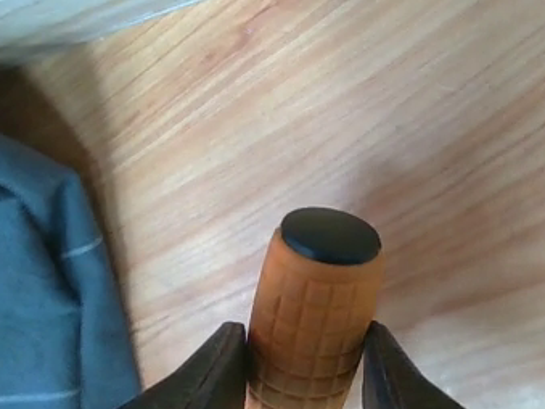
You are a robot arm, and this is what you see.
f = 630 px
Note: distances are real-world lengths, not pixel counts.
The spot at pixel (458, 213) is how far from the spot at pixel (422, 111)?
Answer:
Roughly 1.0 in.
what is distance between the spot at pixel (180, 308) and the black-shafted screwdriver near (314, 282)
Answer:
Roughly 3.2 in.
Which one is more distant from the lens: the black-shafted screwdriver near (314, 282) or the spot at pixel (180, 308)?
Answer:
The spot at pixel (180, 308).
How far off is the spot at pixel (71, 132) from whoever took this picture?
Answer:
Roughly 7.9 in.
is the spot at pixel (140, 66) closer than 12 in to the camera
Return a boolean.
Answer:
True
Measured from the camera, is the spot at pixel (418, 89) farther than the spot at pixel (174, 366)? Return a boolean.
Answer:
False
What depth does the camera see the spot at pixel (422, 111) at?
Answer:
Roughly 5.8 in.
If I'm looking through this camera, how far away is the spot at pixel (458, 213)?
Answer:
Roughly 5.8 in.
